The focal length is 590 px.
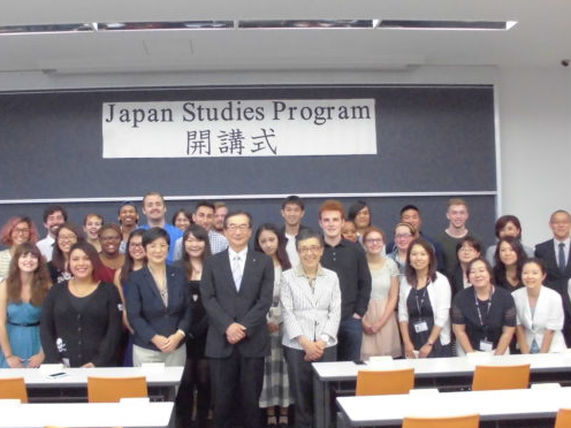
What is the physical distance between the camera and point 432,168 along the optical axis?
652cm

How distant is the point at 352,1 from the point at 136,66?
2.35 m

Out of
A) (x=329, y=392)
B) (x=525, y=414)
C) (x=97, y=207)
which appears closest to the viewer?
(x=525, y=414)

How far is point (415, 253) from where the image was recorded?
4.11 meters

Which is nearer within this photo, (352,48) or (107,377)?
(107,377)

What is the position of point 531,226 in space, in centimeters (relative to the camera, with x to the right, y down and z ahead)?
(271, 14, 680)

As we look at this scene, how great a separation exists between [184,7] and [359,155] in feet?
8.45

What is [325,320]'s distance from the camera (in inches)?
145

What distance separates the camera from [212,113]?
624 centimetres

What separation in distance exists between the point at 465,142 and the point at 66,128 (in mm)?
4252

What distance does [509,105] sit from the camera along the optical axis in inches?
268

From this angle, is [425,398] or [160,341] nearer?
[425,398]

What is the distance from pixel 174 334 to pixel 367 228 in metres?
1.79

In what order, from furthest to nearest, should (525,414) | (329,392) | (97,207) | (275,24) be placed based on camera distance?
(97,207) > (275,24) > (329,392) > (525,414)

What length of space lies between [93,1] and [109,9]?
0.18 metres

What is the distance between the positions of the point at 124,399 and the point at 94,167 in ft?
12.8

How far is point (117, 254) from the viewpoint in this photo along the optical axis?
4384mm

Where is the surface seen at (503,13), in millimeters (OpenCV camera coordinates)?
(1771, -1636, 5052)

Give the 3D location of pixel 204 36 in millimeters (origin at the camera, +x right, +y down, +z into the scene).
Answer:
(-729, -1589, 5327)

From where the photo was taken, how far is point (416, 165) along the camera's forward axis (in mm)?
6502

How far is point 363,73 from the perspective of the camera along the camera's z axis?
6.41 metres

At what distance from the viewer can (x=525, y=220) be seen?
6789 mm

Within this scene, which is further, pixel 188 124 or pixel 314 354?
pixel 188 124
